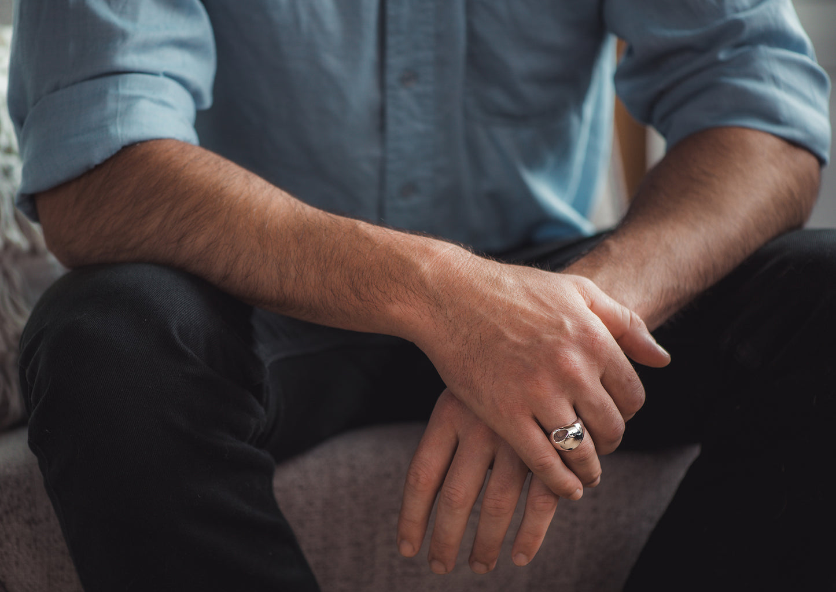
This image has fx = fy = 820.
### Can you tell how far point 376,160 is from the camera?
The image puts point 376,160 at a depth of 32.2 inches.

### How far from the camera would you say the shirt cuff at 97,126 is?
The image puts the shirt cuff at 97,126 at a depth of 25.1 inches.

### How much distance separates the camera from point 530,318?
The range from the camera to point 530,318 is 22.4 inches.

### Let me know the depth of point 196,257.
Measured from the camera, point 196,257 is 24.3 inches away.

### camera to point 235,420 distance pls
The range from the camera to point 235,420 is 22.0 inches.

